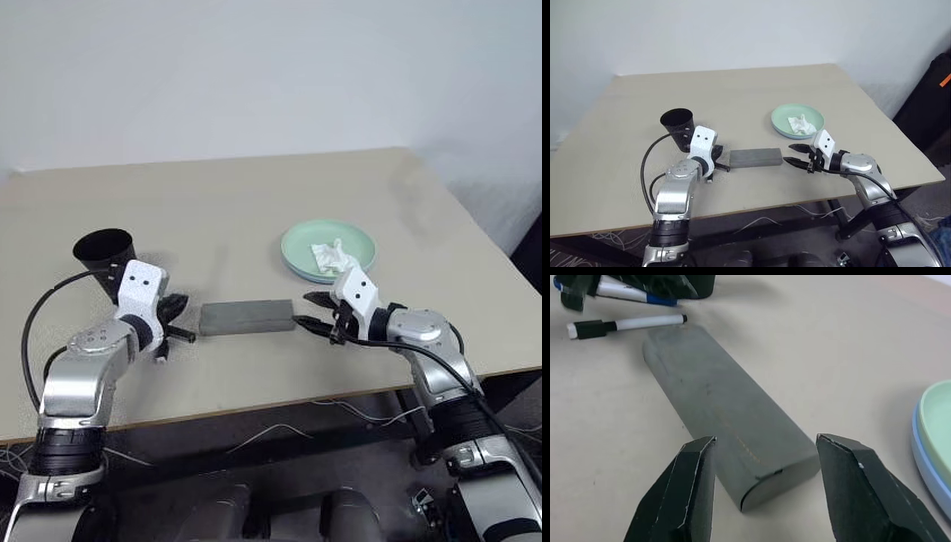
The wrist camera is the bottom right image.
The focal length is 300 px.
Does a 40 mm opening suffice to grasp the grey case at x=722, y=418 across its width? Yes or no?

No.

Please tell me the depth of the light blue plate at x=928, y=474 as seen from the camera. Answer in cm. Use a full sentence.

In this image, the depth of the light blue plate at x=928, y=474 is roughly 17.2 cm.

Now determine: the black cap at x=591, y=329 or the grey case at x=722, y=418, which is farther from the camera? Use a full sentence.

Comparing the grey case at x=722, y=418 and the black cap at x=591, y=329, the more distant object is the black cap.

